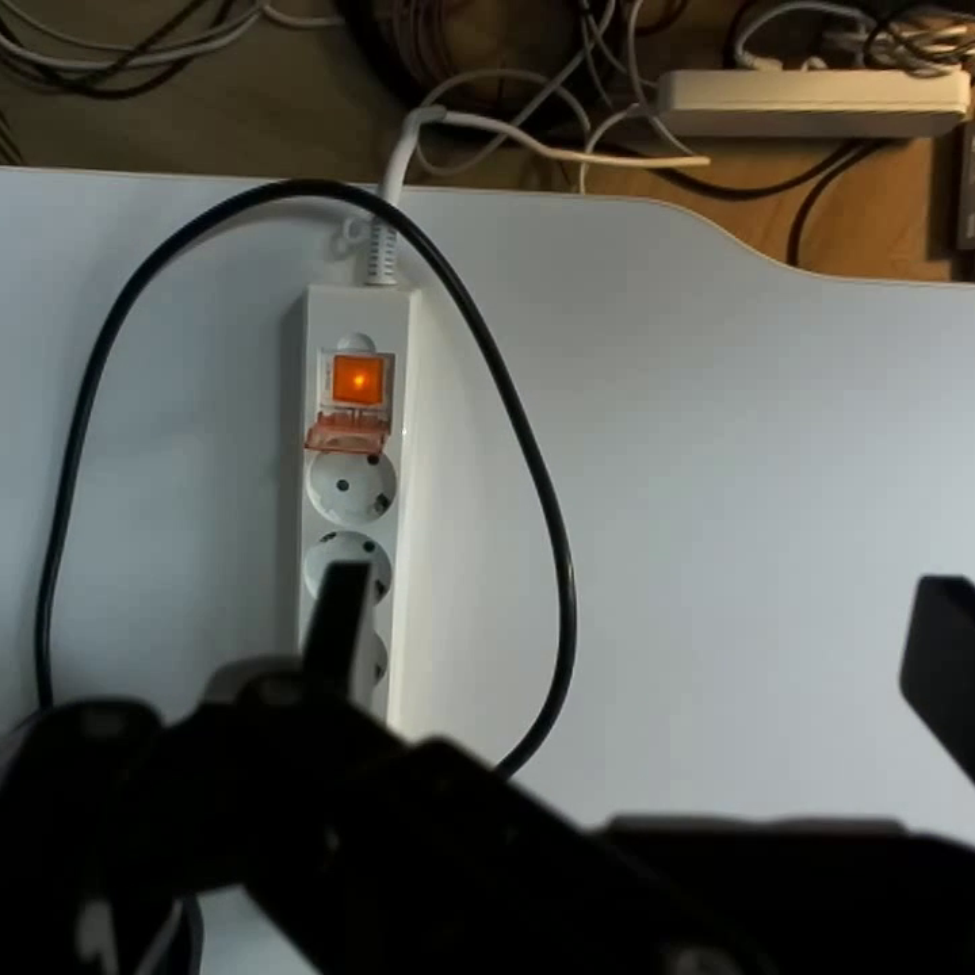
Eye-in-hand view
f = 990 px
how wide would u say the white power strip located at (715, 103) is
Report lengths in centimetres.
6.7 centimetres
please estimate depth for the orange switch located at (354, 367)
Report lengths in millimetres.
424 millimetres
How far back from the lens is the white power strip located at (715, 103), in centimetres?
103.0 centimetres
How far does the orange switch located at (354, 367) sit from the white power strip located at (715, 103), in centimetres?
76.6 centimetres
